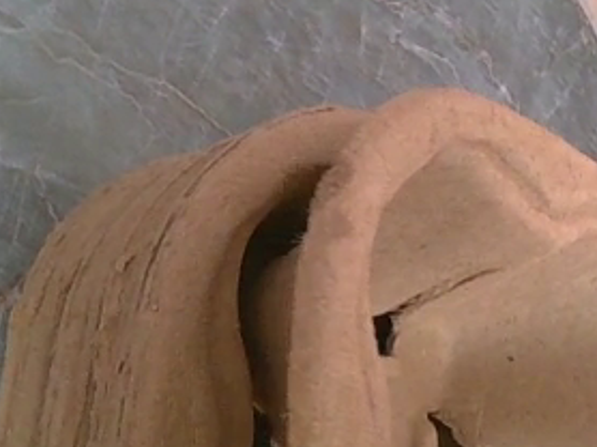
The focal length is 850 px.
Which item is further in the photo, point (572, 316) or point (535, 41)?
point (535, 41)

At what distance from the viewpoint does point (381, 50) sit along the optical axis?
25.3cm

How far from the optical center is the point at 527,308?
0.14 m

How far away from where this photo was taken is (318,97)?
23.8 cm

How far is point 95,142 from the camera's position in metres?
0.20

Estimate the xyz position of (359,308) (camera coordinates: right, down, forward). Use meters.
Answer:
(0.006, 0.008, 0.085)

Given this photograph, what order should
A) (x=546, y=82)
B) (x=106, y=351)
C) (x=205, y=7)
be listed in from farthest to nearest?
1. (x=546, y=82)
2. (x=205, y=7)
3. (x=106, y=351)

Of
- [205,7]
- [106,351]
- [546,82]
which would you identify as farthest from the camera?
[546,82]

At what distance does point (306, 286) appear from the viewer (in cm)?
8.4

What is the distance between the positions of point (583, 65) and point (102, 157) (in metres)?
0.19

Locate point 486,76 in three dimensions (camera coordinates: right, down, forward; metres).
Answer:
(0.063, -0.049, 0.280)

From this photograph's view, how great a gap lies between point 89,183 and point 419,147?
0.12m

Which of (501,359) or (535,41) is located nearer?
(501,359)

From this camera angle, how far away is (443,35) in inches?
10.54

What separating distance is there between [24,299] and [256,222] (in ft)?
0.20

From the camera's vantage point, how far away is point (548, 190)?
12.5 centimetres

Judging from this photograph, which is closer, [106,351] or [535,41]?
[106,351]

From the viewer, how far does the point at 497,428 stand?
0.504 ft

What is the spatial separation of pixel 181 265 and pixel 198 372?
0.044 ft

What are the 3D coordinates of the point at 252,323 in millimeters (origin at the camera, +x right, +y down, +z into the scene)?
(-6, 13, 114)

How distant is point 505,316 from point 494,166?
0.120 ft

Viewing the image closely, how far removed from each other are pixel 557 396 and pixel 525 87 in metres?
0.17

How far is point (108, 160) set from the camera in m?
0.20
